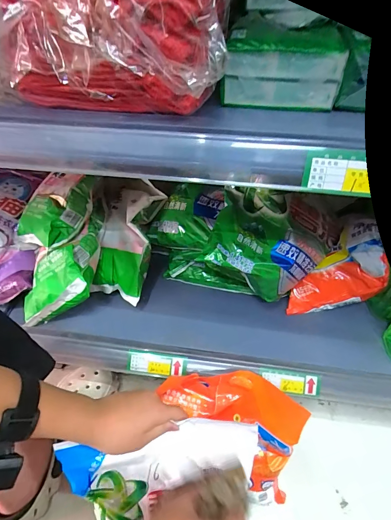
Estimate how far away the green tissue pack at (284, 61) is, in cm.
29.9
